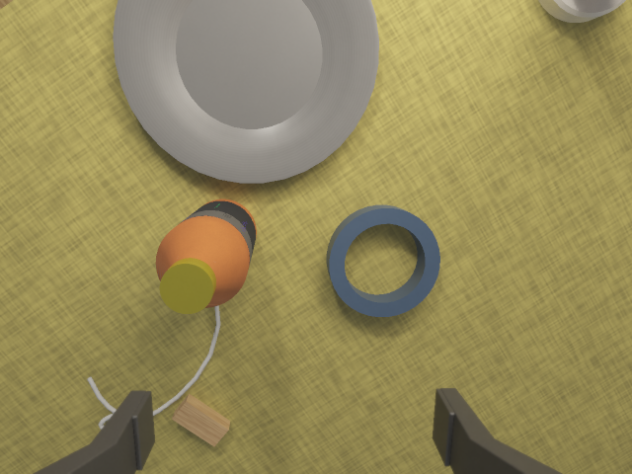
Question: Guess how far the plate at (247, 80) is from the lens. In inches, please. Roughly is fine. Just the number.
Answer: 15

Question: Let me know the depth of the block at (201, 420). In inches, please. Roughly is fine. Just the number.
Answer: 17

Question: how about pixel (450, 61), is it farther than 8 inches from the camera
(Y/N)
Answer: Y

Question: Pick the nearer of pixel (51, 203) and the bottle at (206, 257).
Answer: bottle at (206, 257)

Question: I need the actual distance from the bottle at (206, 257) to the block at (201, 420), not the on-screen one. In inches, please. Roughly is fine. Just the number.
Answer: 10

Question: Let me know the depth of pixel (166, 116). In inches, please. Roughly is fine. Just the number.
Answer: 15

Question: Measure how far pixel (147, 264) and the plate at (247, 80) are from each other. In inches, please. Roughly is fine. Just the number.
Answer: 8

Question: Determine whether pixel (102, 8) or pixel (151, 371) is closer to the camera.
Answer: pixel (102, 8)

